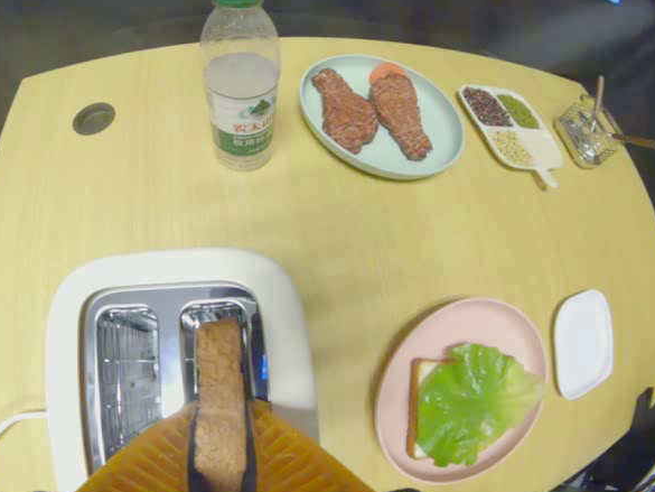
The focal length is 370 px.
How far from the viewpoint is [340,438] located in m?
0.29

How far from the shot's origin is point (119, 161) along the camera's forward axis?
36.1cm

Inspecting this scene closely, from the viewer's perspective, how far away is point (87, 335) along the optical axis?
142 millimetres

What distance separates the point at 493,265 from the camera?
39.6 centimetres

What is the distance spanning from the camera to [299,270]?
35.1cm

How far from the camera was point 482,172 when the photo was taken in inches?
17.56

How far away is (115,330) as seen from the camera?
0.501 feet

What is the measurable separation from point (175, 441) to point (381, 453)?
26.8cm

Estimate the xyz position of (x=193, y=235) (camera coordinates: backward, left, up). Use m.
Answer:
(-0.345, 0.131, 0.012)

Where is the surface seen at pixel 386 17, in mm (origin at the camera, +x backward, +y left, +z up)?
(-586, -155, 508)

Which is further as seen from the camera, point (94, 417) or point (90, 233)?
point (90, 233)

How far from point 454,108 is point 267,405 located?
453mm

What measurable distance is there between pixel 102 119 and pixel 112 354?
1.279ft

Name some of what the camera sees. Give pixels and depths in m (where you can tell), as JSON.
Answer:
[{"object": "pink plate", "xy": [455, 322], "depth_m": 0.342}, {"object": "white toaster", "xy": [175, 277], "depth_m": 0.160}, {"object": "wooden table", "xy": [175, 193], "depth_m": 0.358}, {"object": "water bottle", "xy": [240, 75]}, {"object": "glass holder", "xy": [587, 131]}, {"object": "small white tray", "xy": [583, 342]}]

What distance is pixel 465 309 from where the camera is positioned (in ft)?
1.13

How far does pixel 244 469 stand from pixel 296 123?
1.349 feet

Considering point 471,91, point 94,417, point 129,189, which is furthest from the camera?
point 471,91

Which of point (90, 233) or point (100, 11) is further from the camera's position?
point (100, 11)
